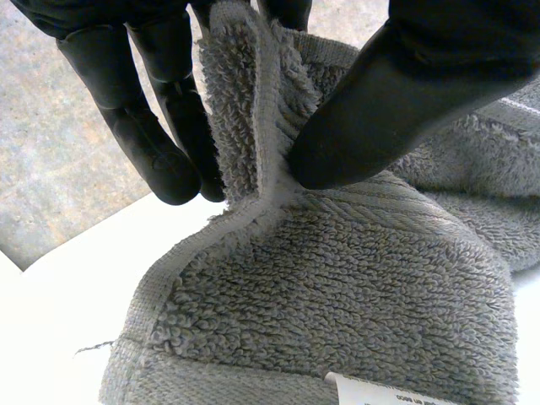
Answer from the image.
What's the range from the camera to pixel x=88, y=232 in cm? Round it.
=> 64 centimeters
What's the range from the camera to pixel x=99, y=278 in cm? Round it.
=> 50 centimeters
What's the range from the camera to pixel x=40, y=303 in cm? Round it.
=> 51 centimeters
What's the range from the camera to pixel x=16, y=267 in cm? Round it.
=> 61 centimeters
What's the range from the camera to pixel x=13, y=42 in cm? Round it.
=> 53 centimeters
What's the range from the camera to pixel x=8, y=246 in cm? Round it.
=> 61 centimeters
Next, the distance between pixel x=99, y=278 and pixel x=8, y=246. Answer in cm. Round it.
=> 25 centimeters
